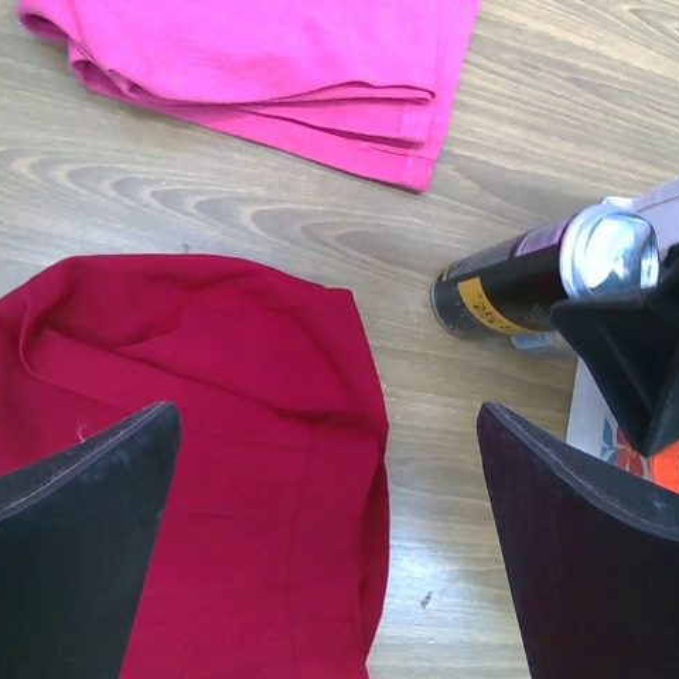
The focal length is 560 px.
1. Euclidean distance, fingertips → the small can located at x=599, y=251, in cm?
17 cm
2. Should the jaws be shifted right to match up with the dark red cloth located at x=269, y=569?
no
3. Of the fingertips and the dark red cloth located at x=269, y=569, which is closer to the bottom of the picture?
the dark red cloth located at x=269, y=569
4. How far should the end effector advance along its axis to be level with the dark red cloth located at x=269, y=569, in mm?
22 mm
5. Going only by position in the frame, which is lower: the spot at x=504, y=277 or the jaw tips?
the jaw tips
